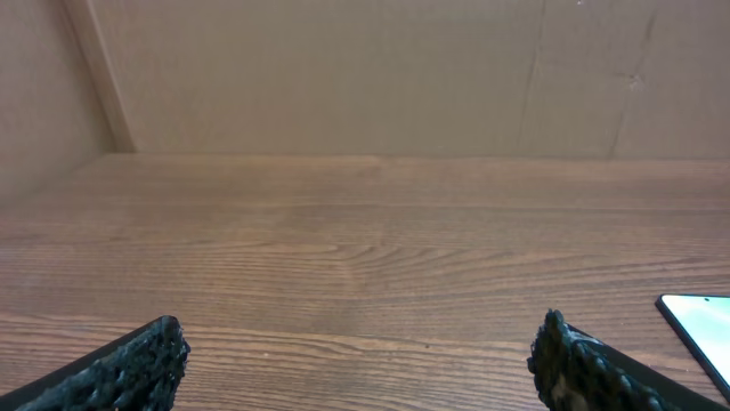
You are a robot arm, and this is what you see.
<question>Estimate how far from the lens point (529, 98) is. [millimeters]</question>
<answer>562 millimeters</answer>
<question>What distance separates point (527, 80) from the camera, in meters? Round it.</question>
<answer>0.55 meters</answer>
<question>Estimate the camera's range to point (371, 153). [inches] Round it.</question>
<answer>25 inches</answer>
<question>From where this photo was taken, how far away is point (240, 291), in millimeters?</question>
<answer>356 millimeters</answer>
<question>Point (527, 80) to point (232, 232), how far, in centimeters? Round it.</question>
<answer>47 centimeters</answer>
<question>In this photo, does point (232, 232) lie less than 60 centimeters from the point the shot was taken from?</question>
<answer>yes</answer>
